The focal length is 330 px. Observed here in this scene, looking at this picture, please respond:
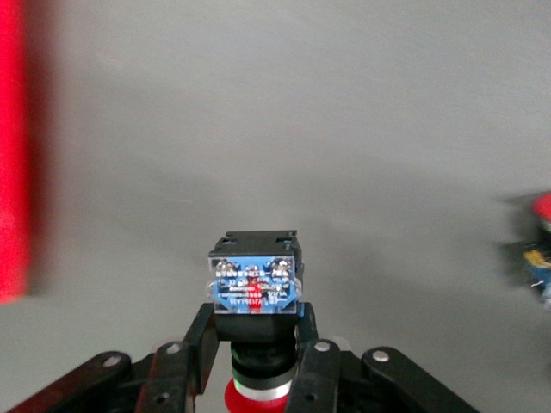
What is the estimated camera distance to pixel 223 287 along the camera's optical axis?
0.448ft

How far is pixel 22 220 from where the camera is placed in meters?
0.30

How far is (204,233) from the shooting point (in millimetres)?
285

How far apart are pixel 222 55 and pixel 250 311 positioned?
0.589ft

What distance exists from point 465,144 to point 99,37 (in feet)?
0.89

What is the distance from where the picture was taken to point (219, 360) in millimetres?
336

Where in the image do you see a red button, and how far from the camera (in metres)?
(255, 297), 0.135 metres

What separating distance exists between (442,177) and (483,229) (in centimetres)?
5.2

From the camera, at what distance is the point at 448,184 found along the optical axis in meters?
0.24

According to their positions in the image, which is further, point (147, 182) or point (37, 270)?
point (37, 270)

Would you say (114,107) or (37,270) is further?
(37,270)

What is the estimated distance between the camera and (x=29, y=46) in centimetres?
25.1

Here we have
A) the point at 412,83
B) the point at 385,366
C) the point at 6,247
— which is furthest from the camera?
the point at 6,247

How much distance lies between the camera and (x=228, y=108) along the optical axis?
24.5 cm

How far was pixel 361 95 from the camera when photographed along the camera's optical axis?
0.744ft

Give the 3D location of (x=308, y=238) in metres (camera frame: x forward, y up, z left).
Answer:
(0.271, -0.023, -0.025)

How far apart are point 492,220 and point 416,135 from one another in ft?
0.28

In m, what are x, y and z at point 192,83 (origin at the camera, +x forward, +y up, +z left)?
(0.242, 0.093, 0.063)
